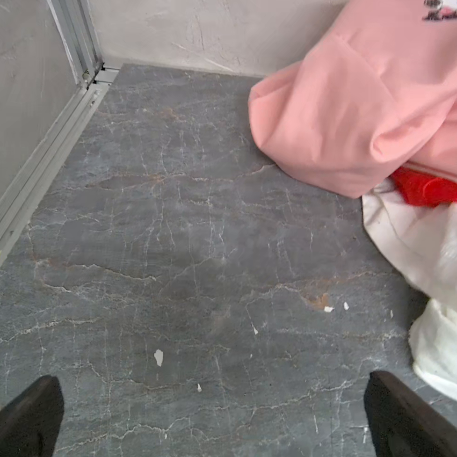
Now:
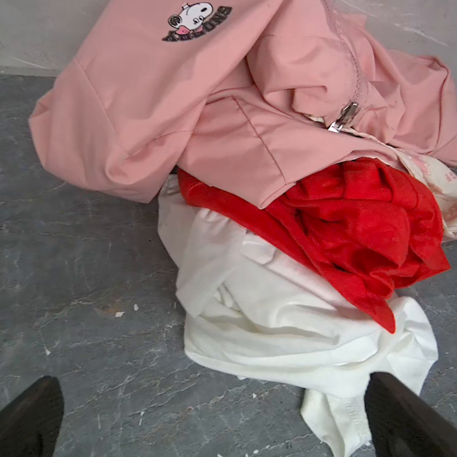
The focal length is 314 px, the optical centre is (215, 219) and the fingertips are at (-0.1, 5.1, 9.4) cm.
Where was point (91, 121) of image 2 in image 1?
[356, 90]
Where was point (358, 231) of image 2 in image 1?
out of view
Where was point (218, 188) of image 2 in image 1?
out of view
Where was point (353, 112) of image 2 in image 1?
out of view
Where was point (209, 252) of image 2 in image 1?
out of view
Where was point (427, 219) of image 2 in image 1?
out of view
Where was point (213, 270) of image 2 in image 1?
out of view
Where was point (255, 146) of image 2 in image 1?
out of view
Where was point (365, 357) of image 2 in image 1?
out of view
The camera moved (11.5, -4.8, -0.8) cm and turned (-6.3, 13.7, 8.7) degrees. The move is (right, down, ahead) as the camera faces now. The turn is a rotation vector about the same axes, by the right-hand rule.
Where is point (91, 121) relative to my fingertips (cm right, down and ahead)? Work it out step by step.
Same point in image 1: (356, 90)
Lens distortion: small
Without the rotation = (356, 90) rotated by (6.3, -13.7, -8.7) degrees = (256, 44)
Shift in x = 256 - 91 = 165 px
Pixels from centre = 256 - 215 = 41 px
Depth = (focal length · move right - pixels from centre · move ahead) / shift = (314 · 11.5 - 41 · (-0.8)) / 165 = (3611 - (-32.8)) / 165 = 3643.8 / 165 = 22.1 cm
Right of the camera ≈ -8.7 cm
Down from the camera ≈ -6.4 cm
From the fingertips = (right, down, depth) - fingertips = (-8.7, -6.4, 22.1) - (-0.1, 5.1, 9.4) = (-8.6, -11.5, 12.7) cm
Between the fingers? no
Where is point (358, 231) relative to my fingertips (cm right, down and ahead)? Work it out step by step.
Same point in image 1: out of view, so can't triangulate
Estimated depth ≈ 20.8 cm
Right of the camera = (x - centre x) · depth / focal length = (358 - 215) · 20.8 / 314 = 9.5 cm
Down from the camera = (y - centre y) · depth / focal length = (231 - 219) · 20.8 / 314 = 0.8 cm
From the fingertips = (right, down, depth) - fingertips = (9.5, 0.8, 20.8) - (-0.1, 5.1, 9.4) = (9.6, -4.3, 11.4) cm
Between the fingers? no
